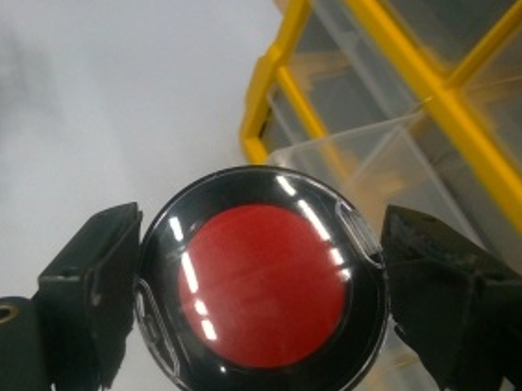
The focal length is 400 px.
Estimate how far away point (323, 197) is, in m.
0.087
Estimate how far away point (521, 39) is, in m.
0.170
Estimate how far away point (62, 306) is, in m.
0.067
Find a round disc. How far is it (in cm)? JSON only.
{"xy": [263, 304], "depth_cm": 8.2}
